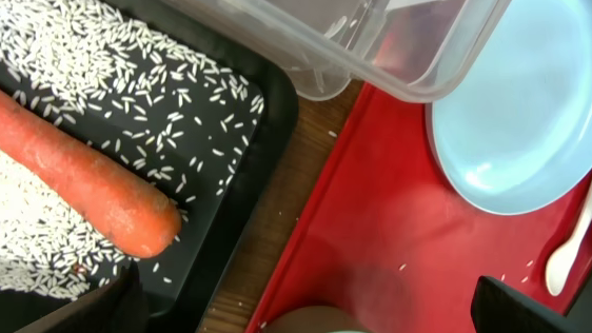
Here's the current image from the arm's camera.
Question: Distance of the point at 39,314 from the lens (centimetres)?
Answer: 20 cm.

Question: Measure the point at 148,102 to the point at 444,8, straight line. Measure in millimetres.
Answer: 154 mm.

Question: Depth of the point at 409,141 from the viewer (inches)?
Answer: 10 in.

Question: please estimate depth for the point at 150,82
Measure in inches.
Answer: 7 in.

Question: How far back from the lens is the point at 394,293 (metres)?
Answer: 0.27 m.

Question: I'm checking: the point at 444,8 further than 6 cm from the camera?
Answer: Yes.

